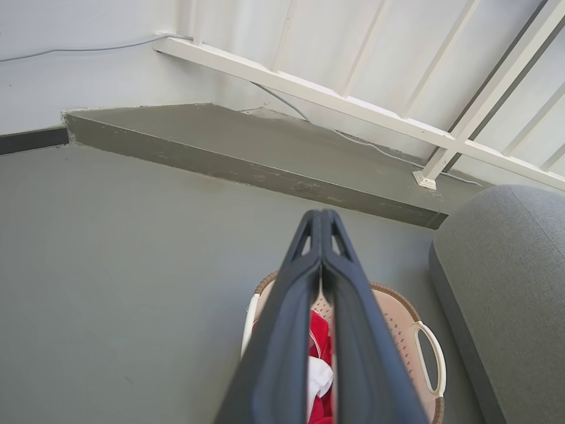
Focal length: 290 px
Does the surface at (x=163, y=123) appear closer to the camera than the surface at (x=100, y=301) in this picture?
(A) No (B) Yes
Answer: (A)
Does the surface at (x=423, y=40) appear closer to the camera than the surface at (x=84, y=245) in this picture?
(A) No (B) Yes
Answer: (A)
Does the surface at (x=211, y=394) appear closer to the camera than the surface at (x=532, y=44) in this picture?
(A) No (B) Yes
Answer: (B)
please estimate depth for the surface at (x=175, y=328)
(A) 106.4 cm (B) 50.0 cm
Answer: (B)
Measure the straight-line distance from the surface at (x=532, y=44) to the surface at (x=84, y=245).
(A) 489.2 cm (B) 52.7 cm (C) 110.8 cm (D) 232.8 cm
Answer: (C)
